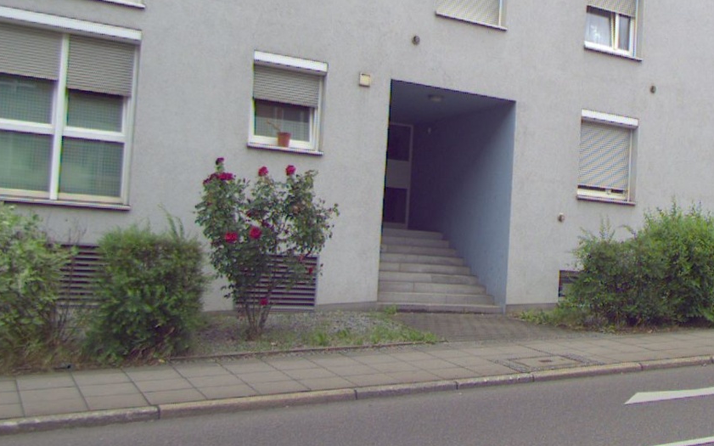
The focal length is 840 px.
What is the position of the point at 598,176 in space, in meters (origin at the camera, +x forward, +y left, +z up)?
(15.75, -4.69, 0.87)

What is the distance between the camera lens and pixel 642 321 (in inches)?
493

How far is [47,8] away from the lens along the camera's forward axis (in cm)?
1175

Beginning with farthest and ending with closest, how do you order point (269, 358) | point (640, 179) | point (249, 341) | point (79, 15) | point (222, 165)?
point (640, 179) → point (222, 165) → point (79, 15) → point (249, 341) → point (269, 358)

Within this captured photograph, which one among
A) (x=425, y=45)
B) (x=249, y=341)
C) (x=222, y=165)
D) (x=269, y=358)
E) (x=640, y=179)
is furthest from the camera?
(x=640, y=179)

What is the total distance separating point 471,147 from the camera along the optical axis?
1594 cm

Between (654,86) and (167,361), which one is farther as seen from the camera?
(654,86)

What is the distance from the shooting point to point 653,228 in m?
13.2

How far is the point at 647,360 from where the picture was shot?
32.5ft

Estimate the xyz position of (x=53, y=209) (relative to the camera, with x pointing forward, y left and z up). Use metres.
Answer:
(11.82, 4.00, 0.17)

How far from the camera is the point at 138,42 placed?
40.1 ft

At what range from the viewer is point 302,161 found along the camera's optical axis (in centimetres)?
1319

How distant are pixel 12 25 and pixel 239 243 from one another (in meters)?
4.19

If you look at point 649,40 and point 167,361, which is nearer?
point 167,361

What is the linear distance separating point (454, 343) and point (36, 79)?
6646 mm

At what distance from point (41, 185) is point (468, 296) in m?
6.99

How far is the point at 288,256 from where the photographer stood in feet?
36.6

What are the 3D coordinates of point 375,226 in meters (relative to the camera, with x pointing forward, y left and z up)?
(16.39, -0.41, -0.07)

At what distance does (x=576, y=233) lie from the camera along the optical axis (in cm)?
1531

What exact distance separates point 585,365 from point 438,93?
267 inches

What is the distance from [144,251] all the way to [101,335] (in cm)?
100

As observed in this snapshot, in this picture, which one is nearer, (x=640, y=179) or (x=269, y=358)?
(x=269, y=358)

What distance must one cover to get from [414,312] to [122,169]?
4.76 meters
